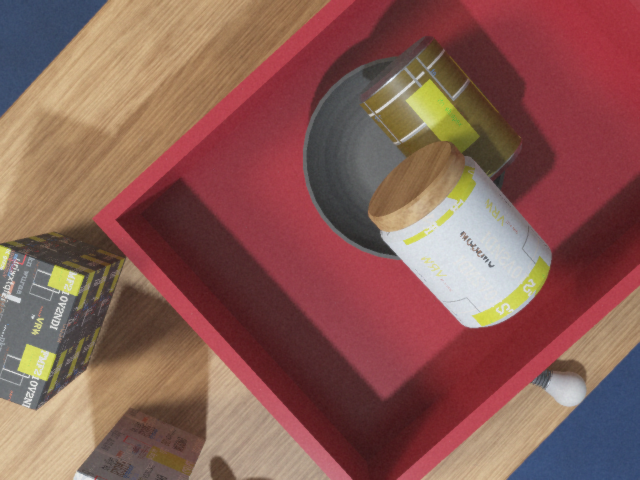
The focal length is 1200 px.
### Estimate the distance from the camera to the jar at (x=460, y=235).
A. 171 cm
B. 81 cm
B

### please estimate depth for the bulb at (x=562, y=386)
A. 452 cm
B. 161 cm
C. 96 cm
D. 270 cm
C

### Where along the depth axis is the spot at pixel (x=402, y=119), counting from the camera?
A. 455 cm
B. 262 cm
C. 151 cm
D. 87 cm
D

### Depth to the box at (x=50, y=313), please.
A. 154 cm
B. 81 cm
B

### 70 cm: is the can at (x=438, y=108) farther than that from the camera?
A. No
B. Yes
B

### For the log: distance between the box at (x=50, y=313) and the spot at pixel (x=551, y=311)?
A. 39 cm
B. 85 cm
A

